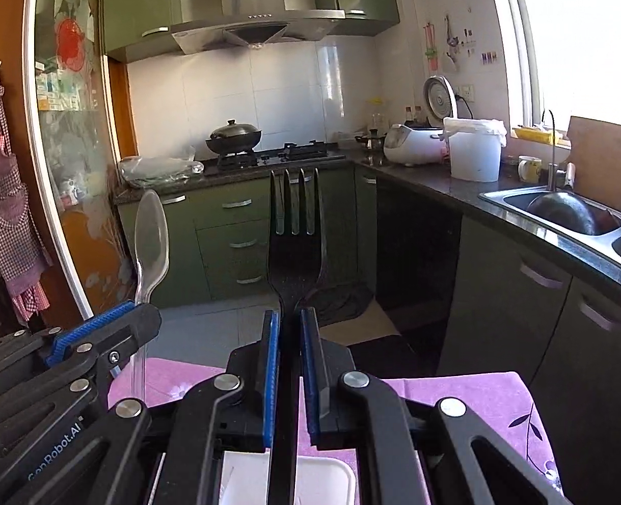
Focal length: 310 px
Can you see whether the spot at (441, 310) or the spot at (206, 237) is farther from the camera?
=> spot at (206, 237)
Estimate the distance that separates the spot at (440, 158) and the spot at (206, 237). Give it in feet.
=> 4.0
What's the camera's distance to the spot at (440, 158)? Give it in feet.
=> 4.1
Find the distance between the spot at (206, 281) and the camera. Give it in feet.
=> 5.6
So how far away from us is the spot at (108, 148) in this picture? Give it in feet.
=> 4.5
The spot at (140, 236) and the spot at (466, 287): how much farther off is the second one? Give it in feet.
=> 2.3
